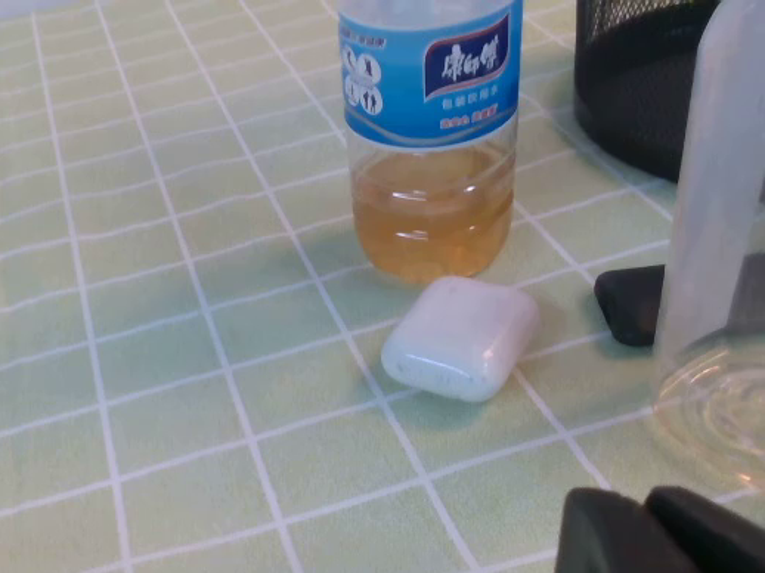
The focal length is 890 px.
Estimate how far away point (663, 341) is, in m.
0.294
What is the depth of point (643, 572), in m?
0.086
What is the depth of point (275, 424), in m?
0.313
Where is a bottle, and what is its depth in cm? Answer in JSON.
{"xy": [429, 65], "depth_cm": 29.4}
